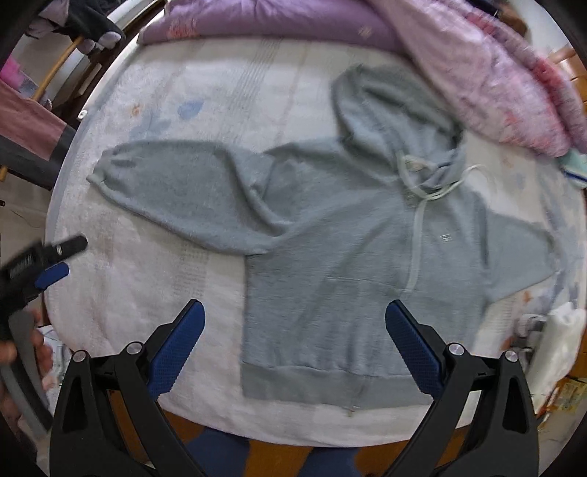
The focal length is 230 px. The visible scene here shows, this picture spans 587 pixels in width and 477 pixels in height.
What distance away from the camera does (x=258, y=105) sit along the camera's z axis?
394 mm

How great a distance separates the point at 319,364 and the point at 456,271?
311 millimetres

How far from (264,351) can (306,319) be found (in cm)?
8.9

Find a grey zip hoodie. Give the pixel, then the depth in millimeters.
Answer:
(349,235), 361 millimeters

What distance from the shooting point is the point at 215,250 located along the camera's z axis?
0.358 meters

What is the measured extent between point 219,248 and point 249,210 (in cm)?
8.0

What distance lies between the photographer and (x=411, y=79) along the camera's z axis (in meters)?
0.412

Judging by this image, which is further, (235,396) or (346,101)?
(346,101)

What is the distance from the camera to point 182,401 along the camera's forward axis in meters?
0.315

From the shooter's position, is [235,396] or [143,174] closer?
[235,396]

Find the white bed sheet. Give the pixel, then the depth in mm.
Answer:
[183, 286], 351 mm

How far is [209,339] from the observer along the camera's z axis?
33.8 centimetres

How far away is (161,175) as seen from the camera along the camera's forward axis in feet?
1.217

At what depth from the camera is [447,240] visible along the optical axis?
1.180ft

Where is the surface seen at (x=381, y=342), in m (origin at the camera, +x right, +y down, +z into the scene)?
(0.152, 0.178, 0.336)

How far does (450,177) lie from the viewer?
374 mm

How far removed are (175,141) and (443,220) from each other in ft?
1.798

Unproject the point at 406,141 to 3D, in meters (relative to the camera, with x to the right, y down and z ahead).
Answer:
(0.231, -0.197, 0.386)

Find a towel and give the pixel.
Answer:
(26,124)
